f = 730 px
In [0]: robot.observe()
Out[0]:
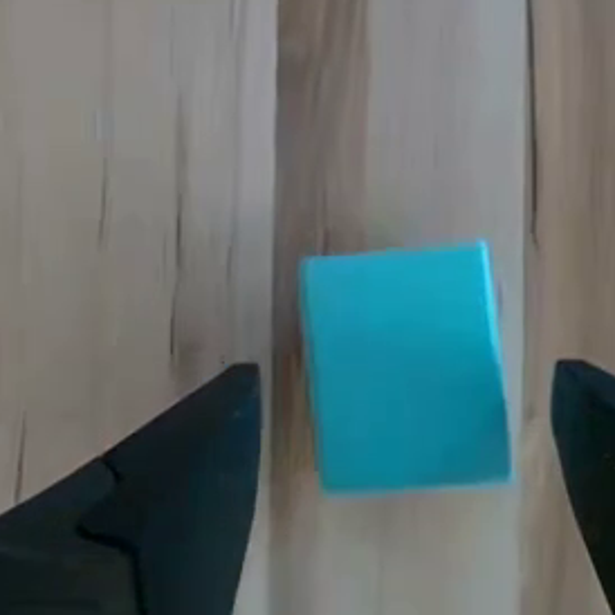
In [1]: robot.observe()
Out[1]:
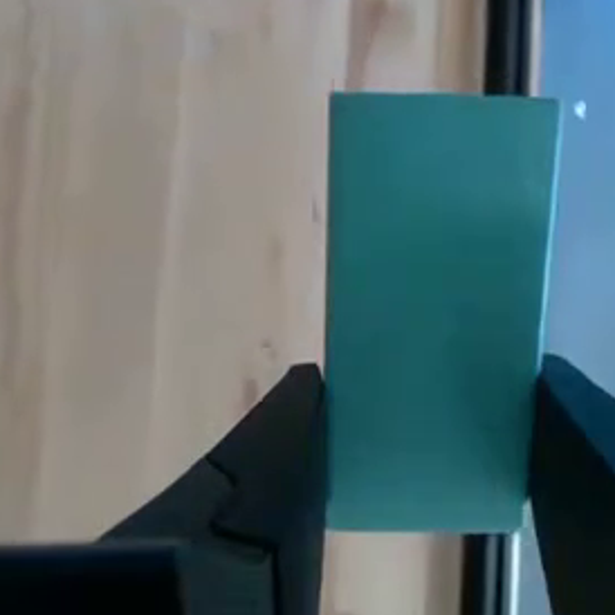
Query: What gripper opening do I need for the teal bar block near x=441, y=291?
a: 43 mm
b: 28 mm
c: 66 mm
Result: b
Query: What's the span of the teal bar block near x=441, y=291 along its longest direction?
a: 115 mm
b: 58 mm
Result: b
